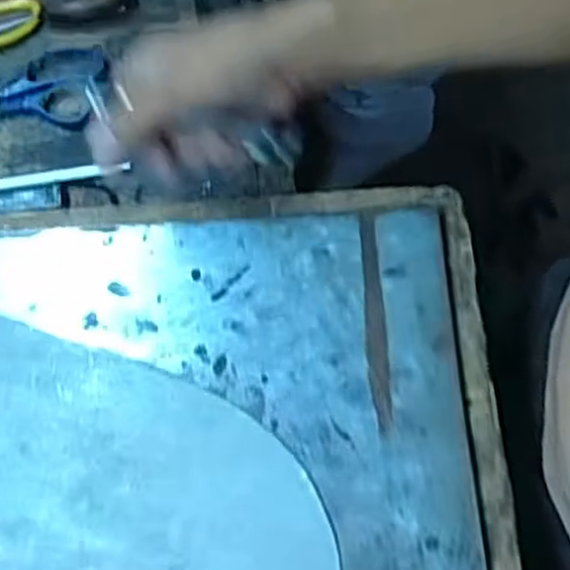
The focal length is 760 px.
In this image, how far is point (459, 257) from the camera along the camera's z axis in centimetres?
51.1

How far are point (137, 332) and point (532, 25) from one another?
30.3 centimetres

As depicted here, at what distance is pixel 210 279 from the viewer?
1.662ft

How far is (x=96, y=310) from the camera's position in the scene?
0.507m

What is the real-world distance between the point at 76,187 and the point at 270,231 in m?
0.158

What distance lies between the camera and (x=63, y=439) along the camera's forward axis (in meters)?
0.477

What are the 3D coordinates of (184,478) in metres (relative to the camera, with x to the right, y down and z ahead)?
(-0.061, 0.115, 0.473)

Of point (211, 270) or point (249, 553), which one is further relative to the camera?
point (211, 270)

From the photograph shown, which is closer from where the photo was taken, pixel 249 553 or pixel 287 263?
pixel 249 553

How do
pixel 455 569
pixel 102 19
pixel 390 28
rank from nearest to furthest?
pixel 390 28, pixel 455 569, pixel 102 19

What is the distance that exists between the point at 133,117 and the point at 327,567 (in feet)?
0.915

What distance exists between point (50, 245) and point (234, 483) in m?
0.200

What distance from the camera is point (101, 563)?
1.502ft

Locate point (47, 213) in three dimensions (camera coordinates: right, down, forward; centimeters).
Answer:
(-16.9, -5.1, 52.8)

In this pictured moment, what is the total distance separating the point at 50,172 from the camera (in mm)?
557

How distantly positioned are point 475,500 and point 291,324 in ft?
0.481

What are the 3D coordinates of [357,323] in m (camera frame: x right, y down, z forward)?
(0.045, 0.023, 0.497)

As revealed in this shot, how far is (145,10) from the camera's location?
1.985 ft

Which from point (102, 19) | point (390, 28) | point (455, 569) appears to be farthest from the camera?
point (102, 19)

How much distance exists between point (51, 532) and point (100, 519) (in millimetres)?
29

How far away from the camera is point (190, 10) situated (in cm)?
61.3

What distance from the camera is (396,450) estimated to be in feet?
1.555

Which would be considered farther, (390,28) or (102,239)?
(102,239)
